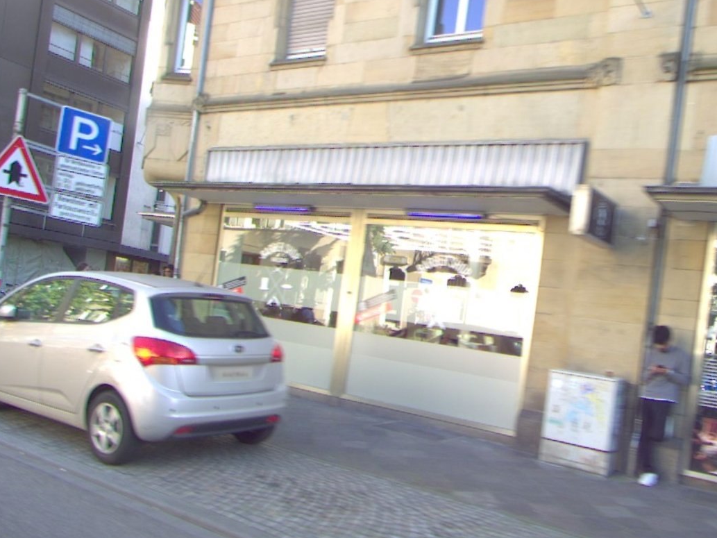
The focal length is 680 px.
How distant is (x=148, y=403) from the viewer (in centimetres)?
596

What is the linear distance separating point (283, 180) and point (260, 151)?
2.61 feet

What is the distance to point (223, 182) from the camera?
12068 mm

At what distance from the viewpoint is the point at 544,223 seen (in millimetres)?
8414

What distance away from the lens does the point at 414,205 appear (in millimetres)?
9268

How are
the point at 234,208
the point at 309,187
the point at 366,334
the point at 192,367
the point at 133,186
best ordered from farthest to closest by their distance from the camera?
the point at 133,186 > the point at 234,208 > the point at 366,334 > the point at 309,187 > the point at 192,367

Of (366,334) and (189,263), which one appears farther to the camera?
(189,263)

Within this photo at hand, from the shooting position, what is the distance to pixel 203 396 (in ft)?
20.4

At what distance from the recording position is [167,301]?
6.46m

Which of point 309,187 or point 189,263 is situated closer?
point 309,187

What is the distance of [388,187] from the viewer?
32.5ft

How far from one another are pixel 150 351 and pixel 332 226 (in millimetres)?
6366

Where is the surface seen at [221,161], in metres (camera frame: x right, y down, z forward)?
(-2.26, -1.74, 12.25)

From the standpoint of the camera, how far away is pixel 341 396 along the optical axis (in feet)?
33.1

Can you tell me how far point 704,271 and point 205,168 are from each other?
8.52 m

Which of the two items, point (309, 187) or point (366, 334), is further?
point (366, 334)

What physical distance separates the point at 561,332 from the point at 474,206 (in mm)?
1888

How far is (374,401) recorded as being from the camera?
9707 mm

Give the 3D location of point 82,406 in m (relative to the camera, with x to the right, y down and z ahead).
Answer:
(-2.42, 1.19, 6.41)

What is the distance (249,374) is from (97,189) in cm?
449

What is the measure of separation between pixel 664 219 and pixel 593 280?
40.9 inches

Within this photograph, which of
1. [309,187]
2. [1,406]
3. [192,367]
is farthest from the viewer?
[309,187]

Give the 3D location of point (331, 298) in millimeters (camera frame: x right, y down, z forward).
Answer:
(-381, 443, 10529)
